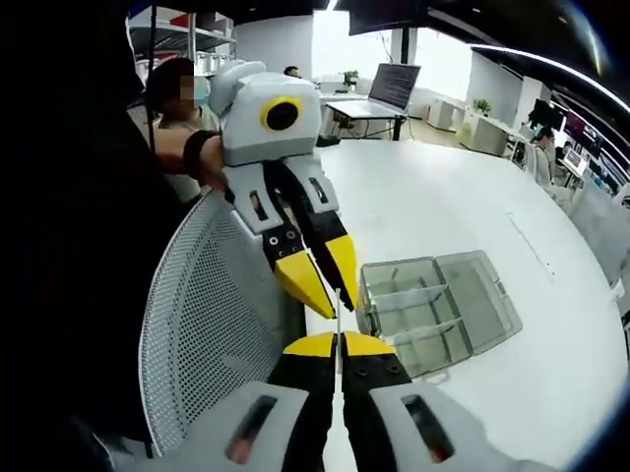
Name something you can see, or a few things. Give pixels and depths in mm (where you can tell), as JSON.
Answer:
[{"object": "clear fixture", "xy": [438, 310]}, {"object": "white tabletop", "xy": [472, 206], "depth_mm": 462}, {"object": "divider", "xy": [338, 324]}]

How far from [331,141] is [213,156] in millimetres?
602

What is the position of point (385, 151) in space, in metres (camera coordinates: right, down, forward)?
(0.189, -0.312, 0.670)

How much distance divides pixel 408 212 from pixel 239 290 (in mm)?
365

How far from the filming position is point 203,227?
19.9 cm

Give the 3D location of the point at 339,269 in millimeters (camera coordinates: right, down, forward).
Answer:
(5, 20, 137)

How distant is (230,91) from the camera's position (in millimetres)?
110

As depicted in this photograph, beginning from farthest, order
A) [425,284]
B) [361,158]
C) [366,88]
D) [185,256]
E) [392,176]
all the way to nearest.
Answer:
1. [366,88]
2. [361,158]
3. [392,176]
4. [425,284]
5. [185,256]

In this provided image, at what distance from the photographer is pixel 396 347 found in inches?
9.40

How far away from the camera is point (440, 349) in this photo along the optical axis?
23.0 cm

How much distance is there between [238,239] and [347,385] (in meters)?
0.23

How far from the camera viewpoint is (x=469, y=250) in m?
0.36

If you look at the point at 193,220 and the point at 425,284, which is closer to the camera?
the point at 193,220

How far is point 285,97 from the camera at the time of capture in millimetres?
109

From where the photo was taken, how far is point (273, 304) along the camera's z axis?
26.4 centimetres

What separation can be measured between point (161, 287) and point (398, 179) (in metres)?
0.56

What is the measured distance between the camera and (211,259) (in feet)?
0.65

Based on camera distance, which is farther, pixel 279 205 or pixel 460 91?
pixel 460 91
